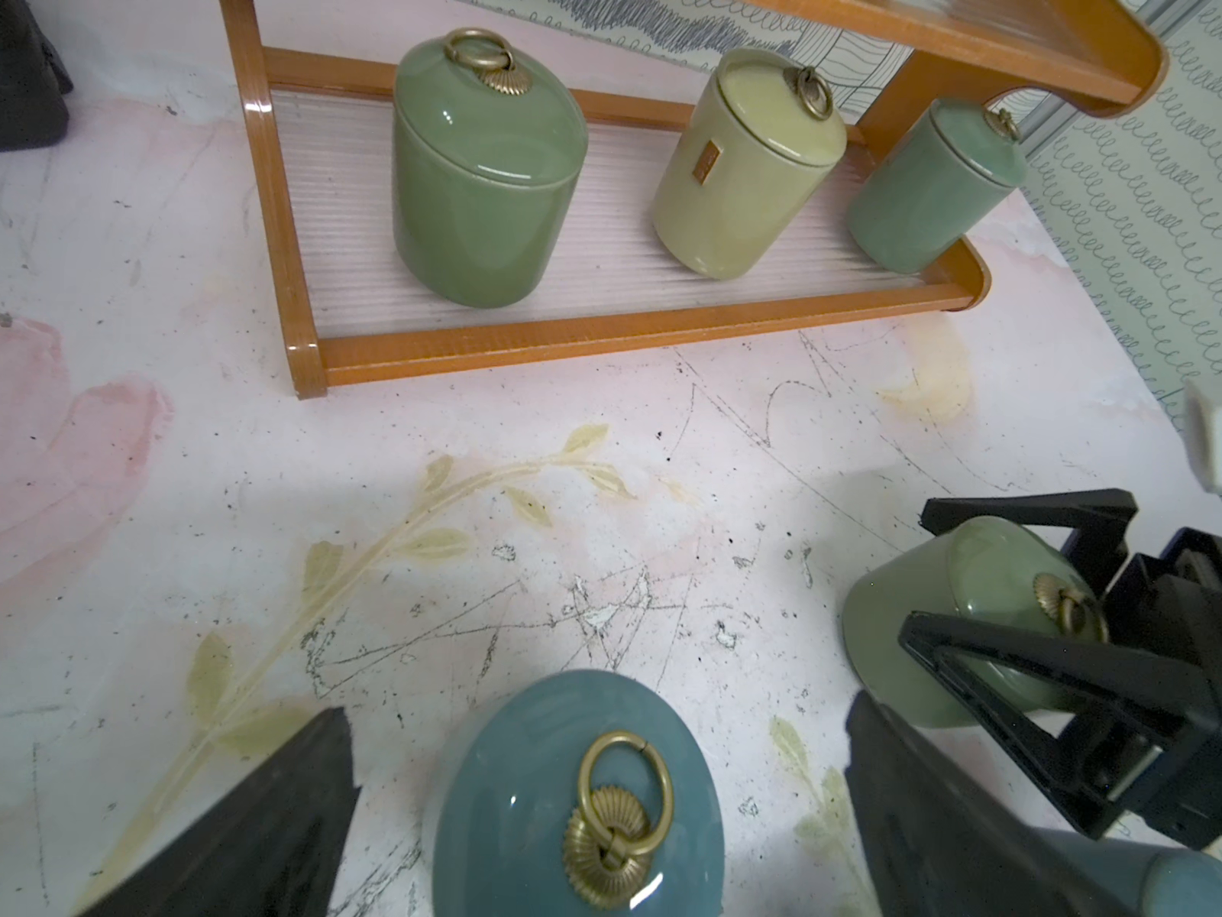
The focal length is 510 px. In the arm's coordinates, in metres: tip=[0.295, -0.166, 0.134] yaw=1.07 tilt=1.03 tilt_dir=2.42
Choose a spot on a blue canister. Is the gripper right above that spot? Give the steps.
Blue canister: pixel (570, 810)
Spot straight below the gripper: (554, 743)
Gap right in the picture ~ 0.004 m
Gap up in the picture ~ -0.013 m
Picture right, in the arm's axes = (cos(yaw), sin(yaw)) = (cos(1.07), sin(1.07)) = (0.480, 0.877)
Picture up, in the arm's axes = (-sin(yaw), cos(yaw)) = (-0.877, 0.480)
Move = gap right * picture right + gap up * picture up = 0.004 * (0.480, 0.877) + (-0.013) * (-0.877, 0.480) = (0.013, -0.003) m
Goal = tip + move = (0.295, -0.166) + (0.013, -0.003) = (0.308, -0.169) m
Length of the move = sqrt(0.013**2 + (-0.003)**2) = 0.013 m
Lined up (within 0.02 m)? 0.013 < 0.02, so yes
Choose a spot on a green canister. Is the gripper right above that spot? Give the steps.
Green canister: pixel (958, 163)
Spot straight below the gripper: (554, 743)
Gap right in the picture ~ 0.248 m
Gap up in the picture ~ 0.310 m
Picture right, in the arm's axes = (cos(yaw), sin(yaw)) = (cos(1.07), sin(1.07)) = (0.480, 0.877)
Picture up, in the arm's axes = (-sin(yaw), cos(yaw)) = (-0.877, 0.480)
Move = gap right * picture right + gap up * picture up = 0.248 * (0.480, 0.877) + 0.310 * (-0.877, 0.480) = (-0.153, 0.366) m
Goal = tip + move = (0.295, -0.166) + (-0.153, 0.366) = (0.142, 0.200) m
Length of the move = sqrt((-0.153)**2 + 0.366**2) = 0.397 m
Lined up (within 0.02 m)? 0.397 >= 0.02, so no
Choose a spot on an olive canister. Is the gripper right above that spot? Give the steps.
Olive canister: pixel (489, 119)
Spot straight below the gripper: (554, 743)
Gap right in the picture ~ -0.039 m
Gap up in the picture ~ 0.184 m
Picture right, in the arm's axes = (cos(yaw), sin(yaw)) = (cos(1.07), sin(1.07)) = (0.480, 0.877)
Picture up, in the arm's axes = (-sin(yaw), cos(yaw)) = (-0.877, 0.480)
Move = gap right * picture right + gap up * picture up = -0.039 * (0.480, 0.877) + 0.184 * (-0.877, 0.480) = (-0.180, 0.054) m
Goal = tip + move = (0.295, -0.166) + (-0.180, 0.054) = (0.115, -0.112) m
Length of the move = sqrt((-0.180)**2 + 0.054**2) = 0.188 m
Lined up (within 0.02 m)? 0.188 >= 0.02, so no
